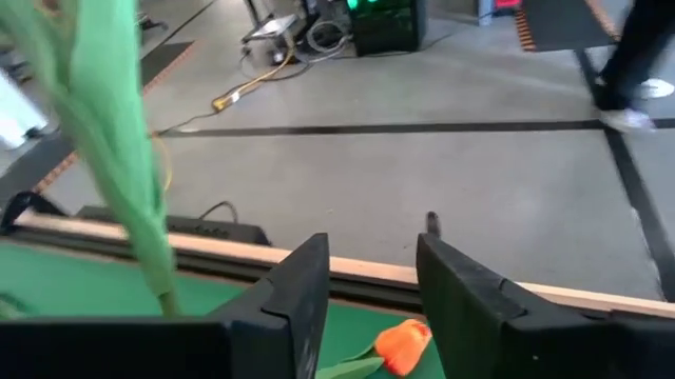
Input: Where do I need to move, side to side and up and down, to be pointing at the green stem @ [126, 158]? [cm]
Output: Left by 6.7 cm, then up by 3.2 cm.
